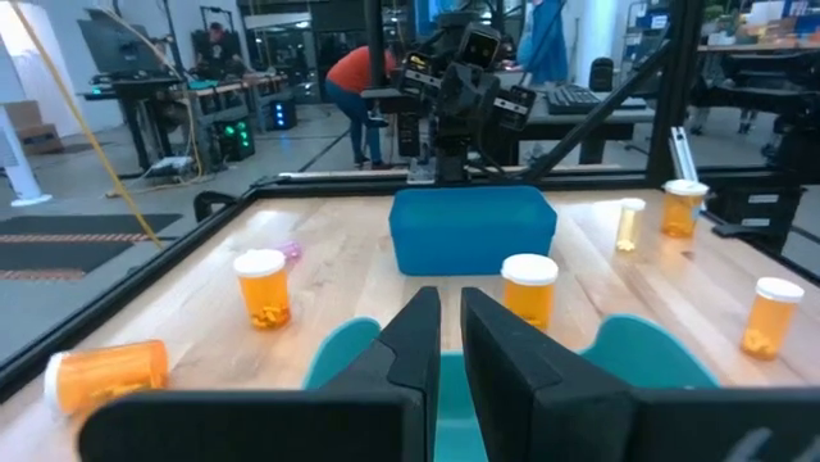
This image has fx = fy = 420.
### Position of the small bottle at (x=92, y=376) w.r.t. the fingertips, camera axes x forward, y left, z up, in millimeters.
(187, 241, -83)

